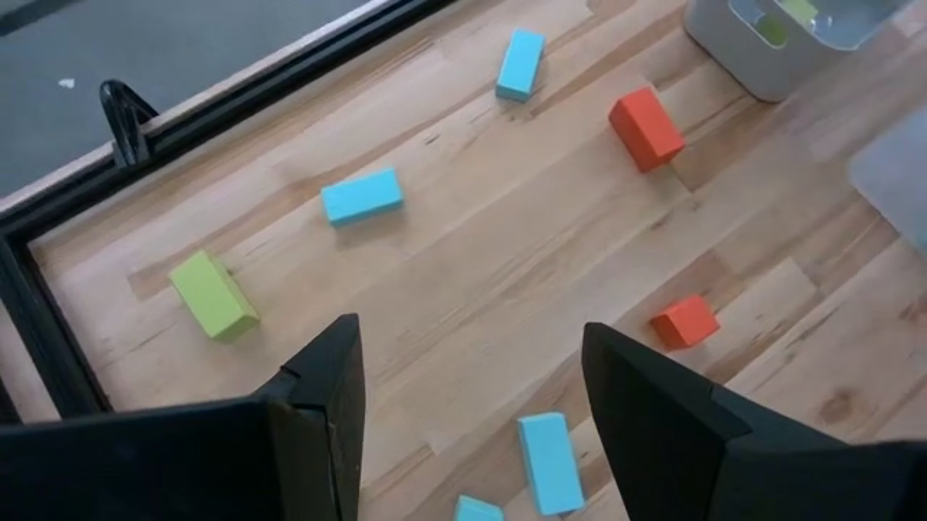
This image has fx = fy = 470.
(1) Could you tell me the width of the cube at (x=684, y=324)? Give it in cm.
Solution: Roughly 4.1 cm.
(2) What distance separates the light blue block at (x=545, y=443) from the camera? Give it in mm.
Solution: That's 322 mm.
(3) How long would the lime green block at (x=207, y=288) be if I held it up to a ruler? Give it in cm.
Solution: Maybe 6.5 cm.
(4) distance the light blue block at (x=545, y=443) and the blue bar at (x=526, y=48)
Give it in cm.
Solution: I'd say 32.7 cm.
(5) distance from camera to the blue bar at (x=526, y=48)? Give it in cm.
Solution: The blue bar at (x=526, y=48) sits about 41.3 cm away.
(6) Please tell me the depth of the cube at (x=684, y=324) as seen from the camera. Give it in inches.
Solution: Close to 13.5 in.
